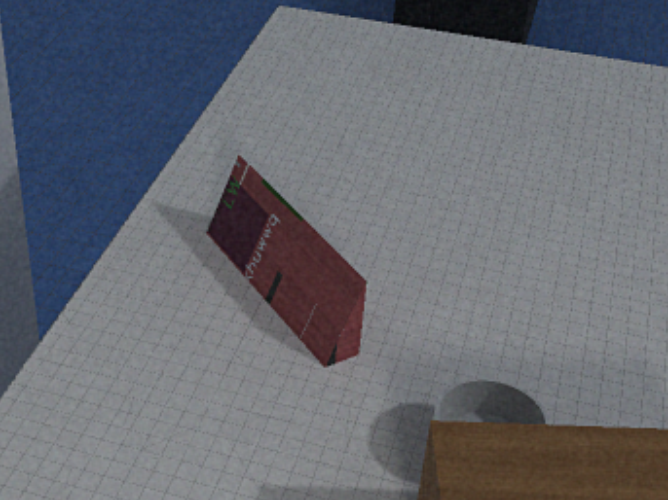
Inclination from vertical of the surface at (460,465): 90°
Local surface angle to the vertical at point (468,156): 90°
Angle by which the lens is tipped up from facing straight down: 53°
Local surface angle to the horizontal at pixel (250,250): 67°
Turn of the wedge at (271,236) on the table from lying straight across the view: 57°
